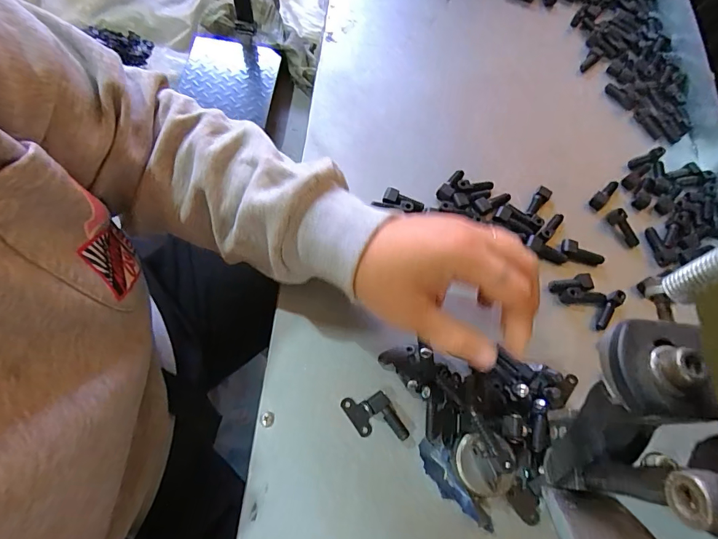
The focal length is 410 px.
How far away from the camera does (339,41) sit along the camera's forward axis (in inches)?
17.48

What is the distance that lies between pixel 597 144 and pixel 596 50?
133mm

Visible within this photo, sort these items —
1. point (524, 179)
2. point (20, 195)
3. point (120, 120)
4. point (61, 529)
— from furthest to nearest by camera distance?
point (524, 179) → point (120, 120) → point (61, 529) → point (20, 195)

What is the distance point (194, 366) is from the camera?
0.417m

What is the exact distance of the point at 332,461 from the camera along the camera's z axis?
0.918ft

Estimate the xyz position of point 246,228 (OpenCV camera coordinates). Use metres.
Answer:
(-0.074, -0.027, 0.270)

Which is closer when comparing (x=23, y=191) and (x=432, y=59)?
(x=23, y=191)

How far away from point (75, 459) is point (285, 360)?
0.133m

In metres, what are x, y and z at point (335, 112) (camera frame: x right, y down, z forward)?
(-0.023, -0.154, 0.402)

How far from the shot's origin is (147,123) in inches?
11.18

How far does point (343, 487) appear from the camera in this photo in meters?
0.273

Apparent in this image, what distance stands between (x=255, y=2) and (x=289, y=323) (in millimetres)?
1529

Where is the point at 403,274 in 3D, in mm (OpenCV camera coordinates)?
(25, 3, 233)

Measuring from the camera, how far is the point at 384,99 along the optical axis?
415 mm

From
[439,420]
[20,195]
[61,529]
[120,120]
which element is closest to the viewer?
[20,195]

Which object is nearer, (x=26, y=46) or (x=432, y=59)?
(x=26, y=46)

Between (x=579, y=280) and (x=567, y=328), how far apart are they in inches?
1.61

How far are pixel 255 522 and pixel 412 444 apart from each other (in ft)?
0.369

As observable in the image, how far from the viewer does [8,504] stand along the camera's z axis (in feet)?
0.603

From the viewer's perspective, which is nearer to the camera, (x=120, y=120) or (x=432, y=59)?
(x=120, y=120)

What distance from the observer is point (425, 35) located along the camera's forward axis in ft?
1.485

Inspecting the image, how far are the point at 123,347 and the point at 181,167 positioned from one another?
0.420 ft

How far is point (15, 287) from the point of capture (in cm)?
19.8
